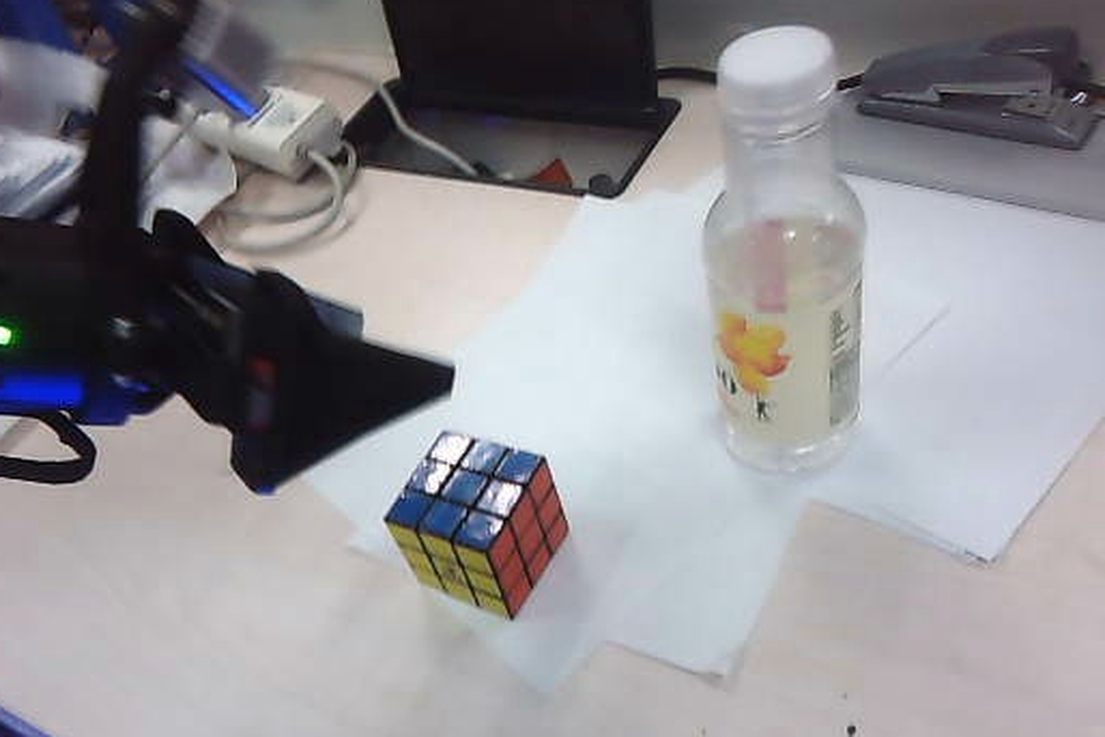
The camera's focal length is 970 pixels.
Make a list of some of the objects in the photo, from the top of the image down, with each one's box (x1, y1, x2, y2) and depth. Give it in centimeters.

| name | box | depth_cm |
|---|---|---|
| clear plastic bottle | [703, 26, 864, 473] | 38.0 |
| gray stapler | [858, 28, 1099, 150] | 56.6 |
| white paper sheet | [312, 193, 944, 690] | 55.2 |
| rubik's cube | [385, 432, 568, 619] | 43.0 |

